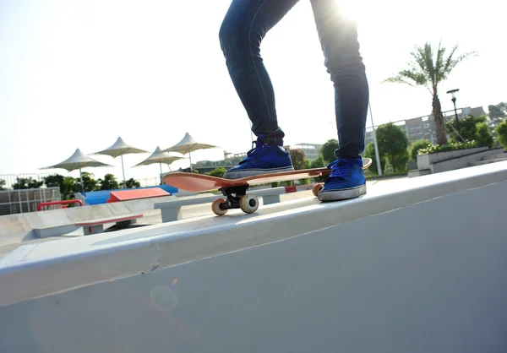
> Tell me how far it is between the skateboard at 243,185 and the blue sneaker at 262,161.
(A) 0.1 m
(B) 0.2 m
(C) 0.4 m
A
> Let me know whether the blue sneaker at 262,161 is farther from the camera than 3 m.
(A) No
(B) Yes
A
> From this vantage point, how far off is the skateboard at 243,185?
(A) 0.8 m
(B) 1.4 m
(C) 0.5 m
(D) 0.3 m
B
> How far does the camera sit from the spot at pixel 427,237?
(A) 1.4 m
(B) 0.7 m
A
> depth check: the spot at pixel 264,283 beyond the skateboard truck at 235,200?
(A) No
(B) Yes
A
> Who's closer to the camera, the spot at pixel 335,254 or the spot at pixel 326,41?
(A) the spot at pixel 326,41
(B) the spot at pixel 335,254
B
